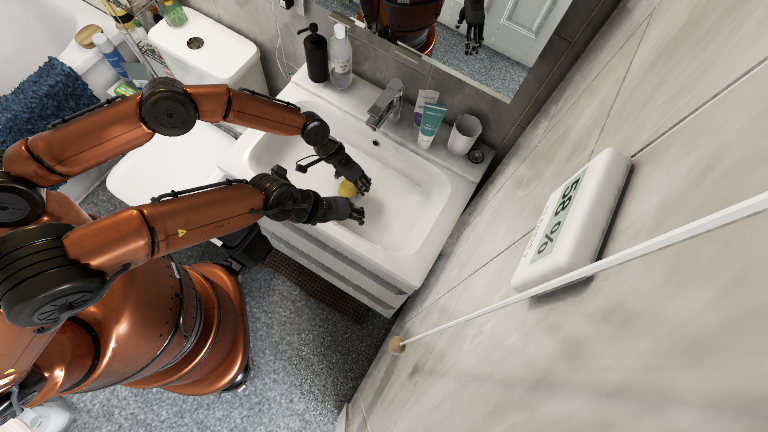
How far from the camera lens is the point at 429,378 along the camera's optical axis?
413 millimetres

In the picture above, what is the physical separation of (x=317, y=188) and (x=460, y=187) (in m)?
0.408

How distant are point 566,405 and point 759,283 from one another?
0.082 meters

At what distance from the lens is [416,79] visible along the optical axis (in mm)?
1013

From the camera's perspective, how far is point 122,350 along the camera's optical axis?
783 millimetres

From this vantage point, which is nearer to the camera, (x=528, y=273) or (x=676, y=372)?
(x=676, y=372)

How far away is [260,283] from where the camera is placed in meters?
1.759

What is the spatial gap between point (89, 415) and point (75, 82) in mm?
1335

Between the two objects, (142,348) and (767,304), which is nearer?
(767,304)

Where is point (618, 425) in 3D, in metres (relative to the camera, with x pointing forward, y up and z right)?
(0.119, -0.067, 0.075)

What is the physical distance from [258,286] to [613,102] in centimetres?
168.2

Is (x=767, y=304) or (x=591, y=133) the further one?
(x=591, y=133)

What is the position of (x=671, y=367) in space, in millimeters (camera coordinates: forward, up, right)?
(112, -45, 86)

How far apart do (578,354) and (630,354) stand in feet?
0.108

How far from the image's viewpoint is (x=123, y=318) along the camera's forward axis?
0.772m

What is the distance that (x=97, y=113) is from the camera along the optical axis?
26.90 inches

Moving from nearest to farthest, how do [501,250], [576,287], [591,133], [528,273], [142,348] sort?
[576,287] → [528,273] → [591,133] → [501,250] → [142,348]

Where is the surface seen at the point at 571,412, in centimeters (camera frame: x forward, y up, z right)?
(14.5, -7.6, 7.3)

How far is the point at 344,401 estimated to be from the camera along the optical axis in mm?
1607

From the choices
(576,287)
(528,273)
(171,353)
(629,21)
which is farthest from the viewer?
(171,353)

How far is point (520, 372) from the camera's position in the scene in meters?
0.207

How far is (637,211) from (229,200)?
50.3 centimetres

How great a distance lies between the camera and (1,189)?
64.4 centimetres
